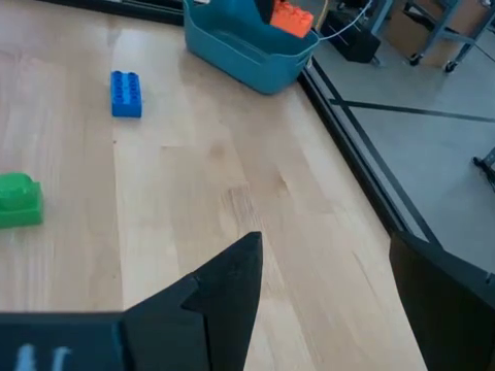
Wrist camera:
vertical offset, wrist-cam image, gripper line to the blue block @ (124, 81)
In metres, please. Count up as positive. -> 0.035
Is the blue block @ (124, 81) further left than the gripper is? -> Yes.
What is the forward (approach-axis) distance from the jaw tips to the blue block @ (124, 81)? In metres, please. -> 0.322
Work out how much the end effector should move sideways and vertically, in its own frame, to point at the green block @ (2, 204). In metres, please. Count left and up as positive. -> [0.234, -0.045]
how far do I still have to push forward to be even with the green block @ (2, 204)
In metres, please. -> 0.135
